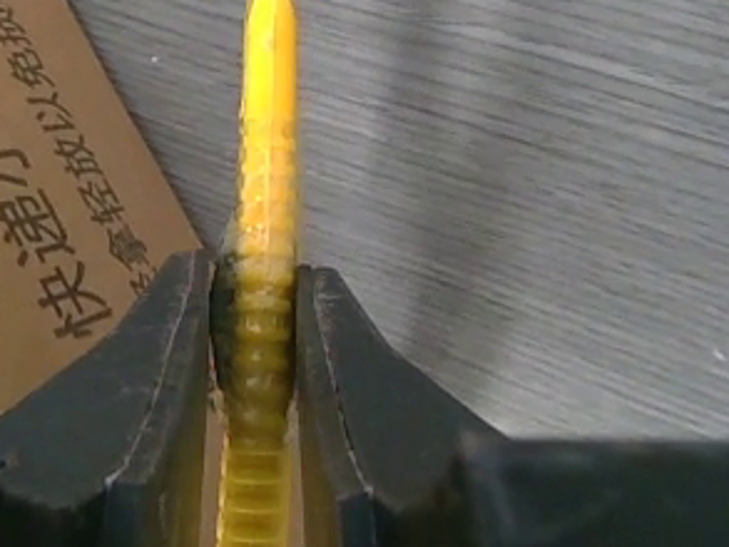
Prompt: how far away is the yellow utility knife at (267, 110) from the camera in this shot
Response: 13.8 cm

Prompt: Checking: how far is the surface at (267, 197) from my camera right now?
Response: 13.8 cm

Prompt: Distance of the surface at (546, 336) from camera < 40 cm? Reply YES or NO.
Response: YES

